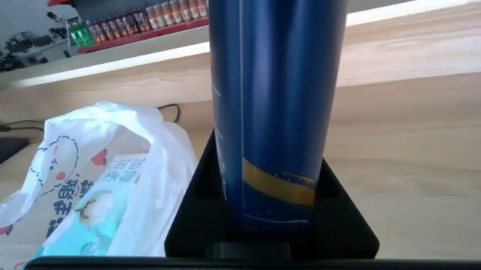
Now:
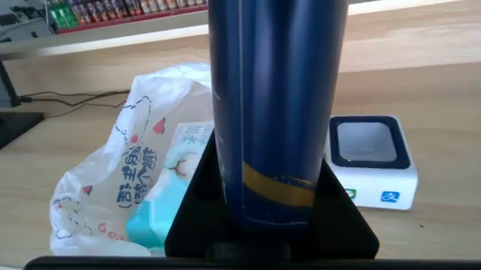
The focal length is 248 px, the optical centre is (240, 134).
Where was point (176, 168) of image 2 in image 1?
[83, 209]
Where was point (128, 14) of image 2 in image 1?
[138, 31]
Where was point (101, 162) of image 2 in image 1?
[16, 203]
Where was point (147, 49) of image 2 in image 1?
[117, 74]
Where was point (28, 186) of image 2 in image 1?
out of view
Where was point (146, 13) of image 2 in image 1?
[155, 28]
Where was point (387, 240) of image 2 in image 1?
out of view
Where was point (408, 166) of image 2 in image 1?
hidden
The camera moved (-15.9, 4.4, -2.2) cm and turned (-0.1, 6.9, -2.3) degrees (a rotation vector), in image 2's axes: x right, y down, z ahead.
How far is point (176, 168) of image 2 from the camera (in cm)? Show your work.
In image 1: (83, 209)
Lens distortion: small
With the camera's turn undone = (83, 209) rotated by (0.1, -6.9, 2.3) degrees = (34, 208)
Disparity in x = 34 - 176 = -142 px
Pixels from centre = 34 - 240 = -206 px
Depth = (focal length × move right - pixels from centre × move ahead) / disparity = (248 × (-15.9) - (-206) × (-2.2)) / (-142) = (-3943.2 - 453.2) / (-142) = -4396.4 / (-142) = 31.0 cm
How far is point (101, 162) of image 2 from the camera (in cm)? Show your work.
In image 1: (16, 203)
Lens distortion: small
With the camera's turn undone = (16, 203) rotated by (0.1, -6.9, 2.3) degrees = (-48, 201)
Disparity in x = -48 - 101 = -149 px
Pixels from centre = -48 - 240 = -288 px
Depth = (focal length × move right - pixels from centre × move ahead) / disparity = (248 × (-15.9) - (-288) × (-2.2)) / (-149) = (-3943.2 - 633.6) / (-149) = -4576.8 / (-149) = 30.7 cm
